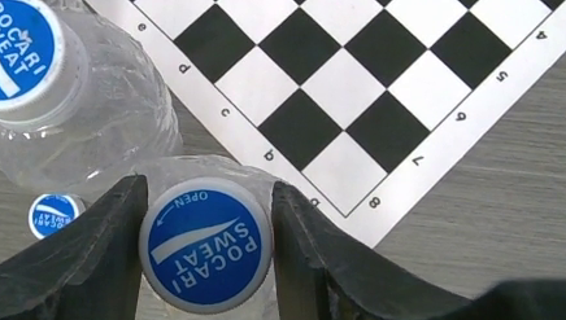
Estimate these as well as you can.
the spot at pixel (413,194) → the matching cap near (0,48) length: 0.263 meters
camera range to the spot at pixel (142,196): 0.136 meters
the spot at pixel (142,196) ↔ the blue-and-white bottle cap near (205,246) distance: 0.026 meters
